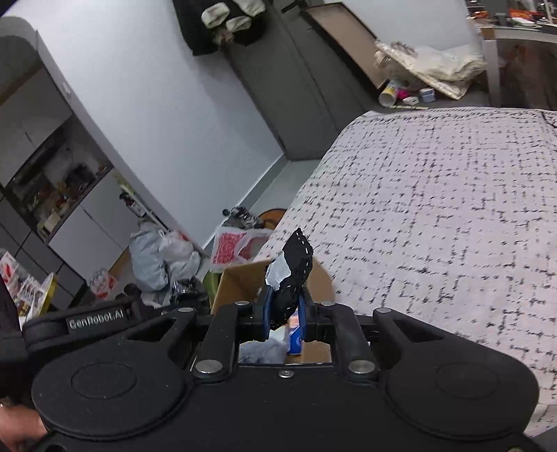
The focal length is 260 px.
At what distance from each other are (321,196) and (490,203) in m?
0.35

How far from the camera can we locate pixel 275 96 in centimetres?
147.8

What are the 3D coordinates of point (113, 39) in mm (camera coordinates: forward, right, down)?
(838, -889, -981)

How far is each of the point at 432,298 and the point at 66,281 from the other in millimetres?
3078

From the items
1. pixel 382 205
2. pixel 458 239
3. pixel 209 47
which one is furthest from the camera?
pixel 209 47

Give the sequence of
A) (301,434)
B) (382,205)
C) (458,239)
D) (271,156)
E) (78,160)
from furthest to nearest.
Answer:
(78,160), (271,156), (382,205), (458,239), (301,434)

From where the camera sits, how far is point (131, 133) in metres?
1.07

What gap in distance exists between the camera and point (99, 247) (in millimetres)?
1946

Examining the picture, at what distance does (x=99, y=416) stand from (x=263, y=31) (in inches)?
60.81

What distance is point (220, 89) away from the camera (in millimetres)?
1395

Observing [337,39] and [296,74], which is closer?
[337,39]

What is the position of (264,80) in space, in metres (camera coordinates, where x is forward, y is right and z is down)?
(1.407, -0.130, -0.918)

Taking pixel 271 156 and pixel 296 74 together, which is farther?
pixel 271 156

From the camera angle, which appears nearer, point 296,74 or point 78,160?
point 296,74

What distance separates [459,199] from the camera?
0.37 metres

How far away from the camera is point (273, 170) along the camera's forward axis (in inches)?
69.65

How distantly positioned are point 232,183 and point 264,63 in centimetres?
76.2

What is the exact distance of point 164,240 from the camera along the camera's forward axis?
1.33 metres

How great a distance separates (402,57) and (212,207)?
48.76 inches

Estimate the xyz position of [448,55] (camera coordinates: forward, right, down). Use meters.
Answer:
(0.645, 0.592, -0.634)

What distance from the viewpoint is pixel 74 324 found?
0.09m

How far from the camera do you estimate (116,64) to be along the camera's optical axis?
0.91 meters

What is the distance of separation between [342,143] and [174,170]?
957 millimetres
